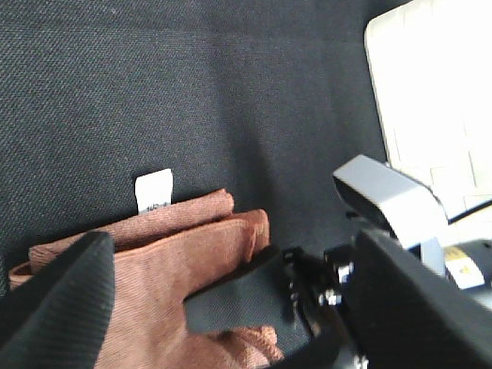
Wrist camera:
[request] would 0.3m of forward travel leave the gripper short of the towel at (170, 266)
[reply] No.
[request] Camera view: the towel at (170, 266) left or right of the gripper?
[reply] left
